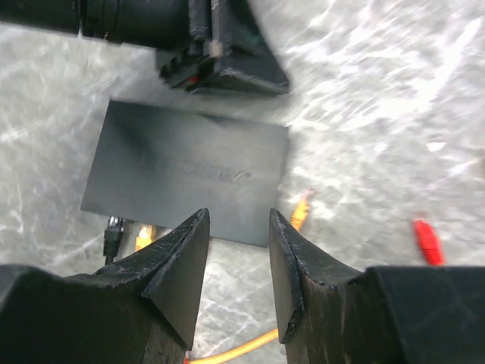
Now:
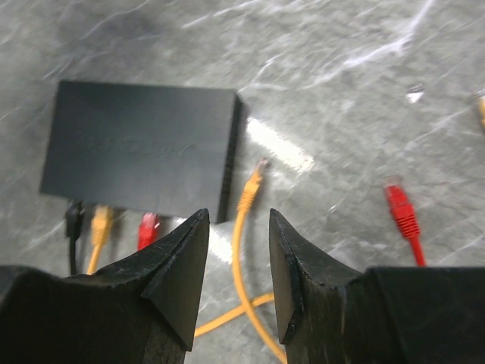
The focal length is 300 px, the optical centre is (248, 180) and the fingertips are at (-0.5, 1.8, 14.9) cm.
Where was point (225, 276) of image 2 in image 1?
[266, 297]
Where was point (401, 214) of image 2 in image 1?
[425, 245]
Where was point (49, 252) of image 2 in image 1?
[77, 269]
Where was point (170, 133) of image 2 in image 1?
[225, 159]
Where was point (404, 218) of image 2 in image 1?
[428, 248]
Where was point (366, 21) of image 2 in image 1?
[397, 79]
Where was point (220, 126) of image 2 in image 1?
[274, 158]
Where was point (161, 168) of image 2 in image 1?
[215, 192]
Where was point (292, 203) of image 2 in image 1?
[331, 231]
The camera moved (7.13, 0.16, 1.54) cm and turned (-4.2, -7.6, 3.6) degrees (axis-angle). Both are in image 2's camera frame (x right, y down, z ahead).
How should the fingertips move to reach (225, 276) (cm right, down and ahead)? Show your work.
Match in image 1: (266, 297)
Lens distortion: small
Corrected for the turn = (266, 297) rotated by (4.2, 7.6, -3.6) degrees = (312, 272)
Shift in x = 312 − 225 = 87 px
Pixels from centre = 312 − 248 = 64 px
Depth = (focal length × move right − pixels from centre × move ahead) / shift = (300 × 7.13 − 64 × 1.54) / 87 = (2139 − 98.56) / 87 = 2040.44 / 87 = 23.5 cm
Right of the camera = (x − centre x) × depth / focal length = (225 − 248) × 23.5 / 300 = -1.8 cm
Down from the camera = (y − centre y) × depth / focal length = (276 − 180) × 23.5 / 300 = 7.5 cm
From the fingertips = (right, down, depth) − fingertips = (-1.8, 7.5, 23.5) − (-0.5, 1.8, 14.9) = (-1.3, 5.7, 8.6) cm
Between the fingers? no
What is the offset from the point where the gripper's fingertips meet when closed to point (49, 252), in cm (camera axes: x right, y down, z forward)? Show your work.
Match in image 1: (77, 269)
Lens distortion: small
Corrected for the turn = (77, 269) rotated by (4.2, 7.6, -3.6) degrees = (134, 249)
Shift in x = 134 − 49 = 85 px
Pixels from centre = 134 − 248 = -114 px
Depth = (focal length × move right − pixels from centre × move ahead) / shift = (300 × 7.13 − (-114) × 1.54) / 85 = (2139 − (-175.56)) / 85 = 2314.56 / 85 = 27.2 cm
Right of the camera ≈ -18.2 cm
Down from the camera ≈ 6.6 cm
From the fingertips = (right, down, depth) − fingertips = (-18.2, 6.6, 27.2) − (-0.5, 1.8, 14.9) = (-17.7, 4.8, 12.3) cm
Between the fingers? no
